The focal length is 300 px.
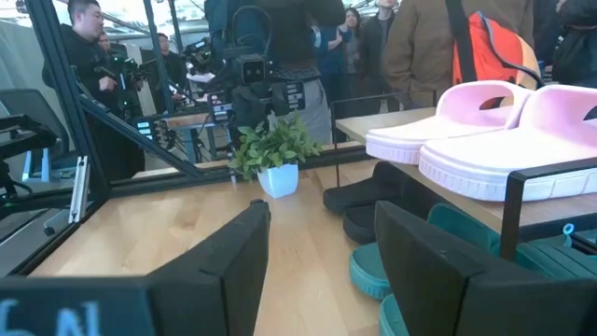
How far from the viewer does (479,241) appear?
36.2 cm

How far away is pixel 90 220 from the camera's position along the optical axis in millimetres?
598

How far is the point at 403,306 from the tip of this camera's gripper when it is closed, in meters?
0.04

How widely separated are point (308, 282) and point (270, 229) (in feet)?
0.48

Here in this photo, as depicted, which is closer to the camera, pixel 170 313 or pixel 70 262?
pixel 170 313

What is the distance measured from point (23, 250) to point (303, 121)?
54.2 cm

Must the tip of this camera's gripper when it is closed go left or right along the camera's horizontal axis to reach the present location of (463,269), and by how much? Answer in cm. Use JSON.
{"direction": "right", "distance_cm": 2.3}

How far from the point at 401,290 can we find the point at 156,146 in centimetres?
67.1

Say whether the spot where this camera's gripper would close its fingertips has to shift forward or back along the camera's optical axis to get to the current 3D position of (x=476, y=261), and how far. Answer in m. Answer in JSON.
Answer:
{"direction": "back", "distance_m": 0.046}

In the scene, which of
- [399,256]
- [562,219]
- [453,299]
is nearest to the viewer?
[453,299]

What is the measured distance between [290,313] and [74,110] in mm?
596

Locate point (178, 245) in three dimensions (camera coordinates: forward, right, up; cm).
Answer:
(47.5, -18.8, -12.5)

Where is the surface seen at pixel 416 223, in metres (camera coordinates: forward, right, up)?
(0.085, 0.033, -0.016)

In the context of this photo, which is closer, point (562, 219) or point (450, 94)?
point (562, 219)

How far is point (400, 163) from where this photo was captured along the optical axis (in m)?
0.31

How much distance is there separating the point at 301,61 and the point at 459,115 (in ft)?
1.12

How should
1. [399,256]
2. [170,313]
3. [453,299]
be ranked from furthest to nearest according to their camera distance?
[399,256] → [453,299] → [170,313]

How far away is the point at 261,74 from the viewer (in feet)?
1.80

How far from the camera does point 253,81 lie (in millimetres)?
546

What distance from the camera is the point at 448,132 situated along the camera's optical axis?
0.31 meters

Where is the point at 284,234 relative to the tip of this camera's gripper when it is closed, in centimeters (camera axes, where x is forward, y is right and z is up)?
(36.1, -3.1, -8.7)

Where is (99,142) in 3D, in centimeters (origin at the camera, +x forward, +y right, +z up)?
(65.1, -43.2, 5.4)

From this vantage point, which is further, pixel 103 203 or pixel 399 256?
pixel 103 203

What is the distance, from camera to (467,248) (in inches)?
2.73

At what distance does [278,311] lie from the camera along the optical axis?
1.070ft

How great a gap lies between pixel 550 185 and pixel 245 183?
58.5cm

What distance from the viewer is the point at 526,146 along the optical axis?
9.18 inches
